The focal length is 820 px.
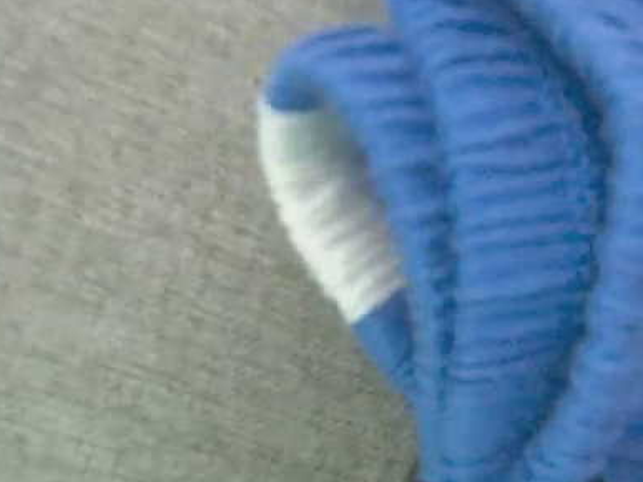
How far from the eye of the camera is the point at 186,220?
105mm

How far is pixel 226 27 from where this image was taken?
0.384ft

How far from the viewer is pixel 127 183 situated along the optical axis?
10.4 cm

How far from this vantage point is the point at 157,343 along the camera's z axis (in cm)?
9.9

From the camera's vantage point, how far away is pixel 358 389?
104 millimetres

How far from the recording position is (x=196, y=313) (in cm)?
10.1

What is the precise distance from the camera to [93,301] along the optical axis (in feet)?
0.322

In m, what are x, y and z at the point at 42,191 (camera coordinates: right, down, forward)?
(-0.030, -0.005, 0.101)

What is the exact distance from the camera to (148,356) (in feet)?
0.321

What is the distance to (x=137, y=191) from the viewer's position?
0.342ft
